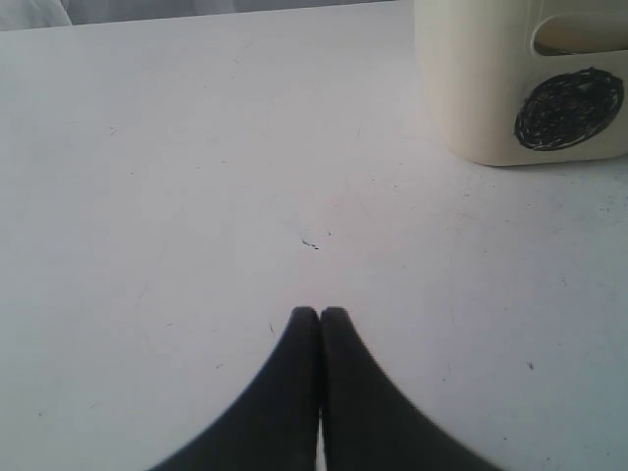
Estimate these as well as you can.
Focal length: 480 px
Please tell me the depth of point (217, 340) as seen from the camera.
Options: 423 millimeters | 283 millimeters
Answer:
283 millimeters
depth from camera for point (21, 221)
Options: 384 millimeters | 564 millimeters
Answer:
384 millimeters
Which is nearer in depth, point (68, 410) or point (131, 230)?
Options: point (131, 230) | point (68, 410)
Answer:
point (68, 410)
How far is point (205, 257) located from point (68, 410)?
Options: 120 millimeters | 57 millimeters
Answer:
120 millimeters
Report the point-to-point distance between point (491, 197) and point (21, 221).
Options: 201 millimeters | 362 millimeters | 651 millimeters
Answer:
362 millimeters
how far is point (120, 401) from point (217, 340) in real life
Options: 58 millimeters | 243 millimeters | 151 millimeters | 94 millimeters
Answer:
58 millimeters
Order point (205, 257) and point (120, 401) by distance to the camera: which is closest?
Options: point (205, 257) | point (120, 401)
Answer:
point (120, 401)
